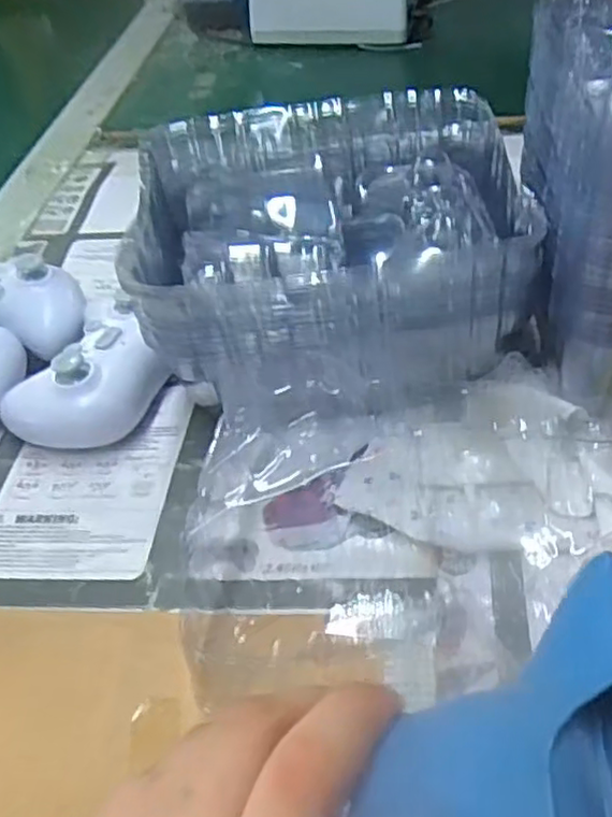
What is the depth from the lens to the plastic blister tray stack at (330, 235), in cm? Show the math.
Opposite edges: (117, 256), (541, 256)
Real size across the view ≈ 24.8 cm
Size in pixels = 541 - 117 = 424 px
Focal length ≈ 710 px
Depth = focal length × real size / size in pixels = 710 × 24.8 / 424 = 41.5 cm
